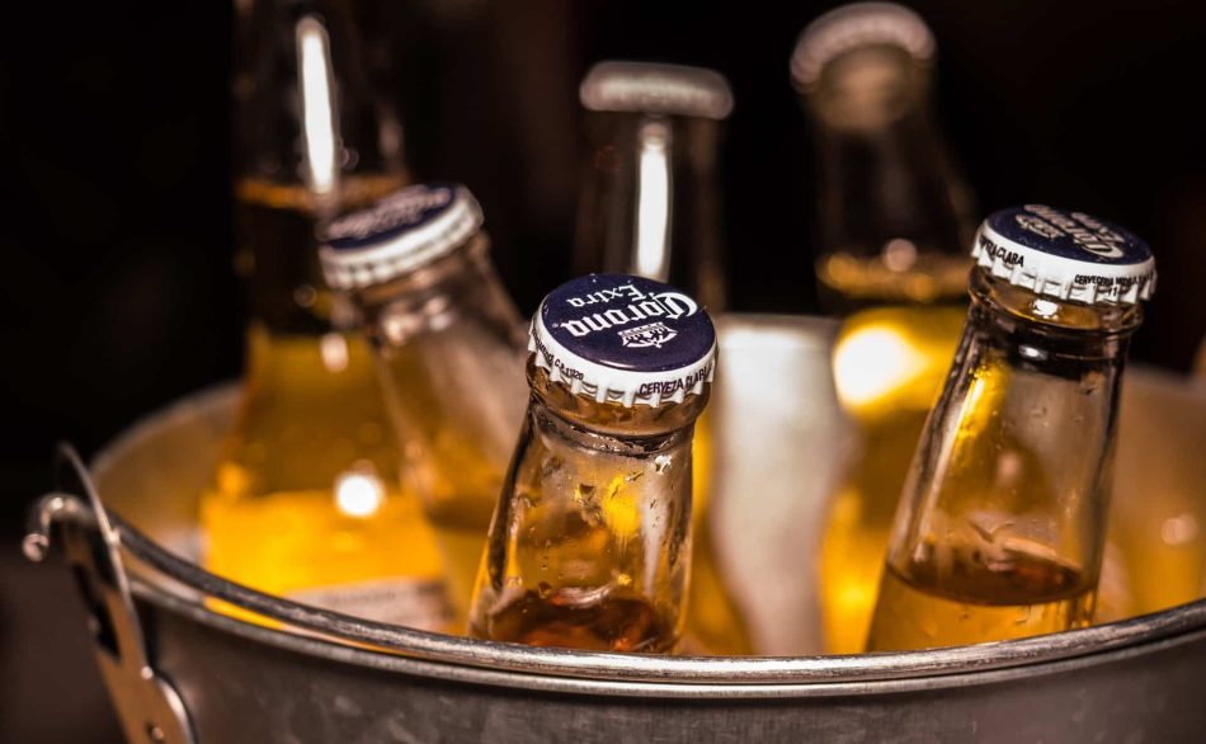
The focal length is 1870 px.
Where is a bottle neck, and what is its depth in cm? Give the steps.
Location: (1018, 439)
Endpoints: (965, 597), (1069, 302)
Size in the image = sqrt((1069 - 965)^2 + (597 - 302)^2) = 313 px
Physical size: about 5.8 cm
Distance from the camera = focal length * physical size / size in the image = 1870 * 5.8 / 313 = 34.7 cm
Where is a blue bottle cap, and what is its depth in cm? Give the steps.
Location: (623, 340)
Endpoints: (532, 324), (715, 356)
Size in the image = sqrt((715 - 532)^2 + (356 - 324)^2) = 186 px
Physical size: about 3.1 cm
Distance from the camera = focal length * physical size / size in the image = 1870 * 3.1 / 186 = 31.2 cm
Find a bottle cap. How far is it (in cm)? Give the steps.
Location: (1065, 255)
Endpoints: (976, 235), (1154, 276)
Size in the image = sqrt((1154 - 976)^2 + (276 - 235)^2) = 183 px
Physical size: about 3.2 cm
Distance from the camera = focal length * physical size / size in the image = 1870 * 3.2 / 183 = 32.7 cm
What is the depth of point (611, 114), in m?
0.468
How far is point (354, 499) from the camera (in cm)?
44.2
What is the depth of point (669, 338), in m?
0.316
